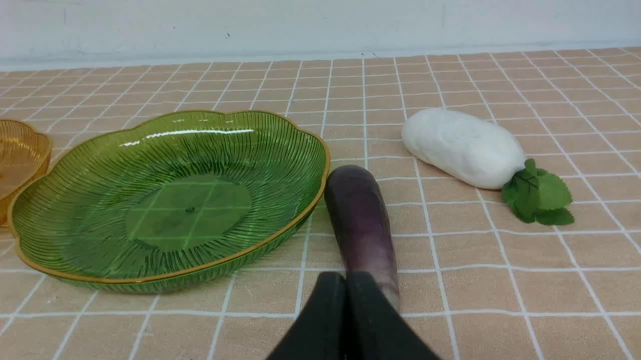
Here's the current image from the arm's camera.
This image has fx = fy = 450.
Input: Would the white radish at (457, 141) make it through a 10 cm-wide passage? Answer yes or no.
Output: Yes.
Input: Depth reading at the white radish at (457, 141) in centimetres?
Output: 39.8
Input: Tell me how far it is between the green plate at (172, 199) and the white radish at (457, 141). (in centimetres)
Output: 26.0
